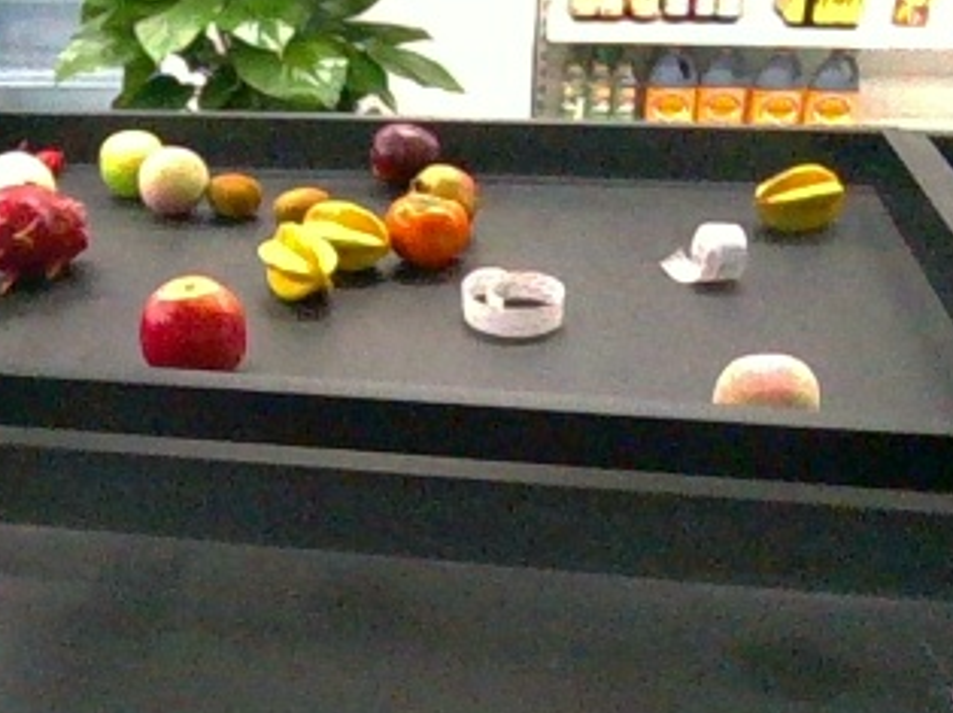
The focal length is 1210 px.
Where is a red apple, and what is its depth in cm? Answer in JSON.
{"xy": [192, 320], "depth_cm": 103.9}
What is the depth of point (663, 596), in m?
0.793
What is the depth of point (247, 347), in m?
1.081
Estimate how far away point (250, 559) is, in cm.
83.9
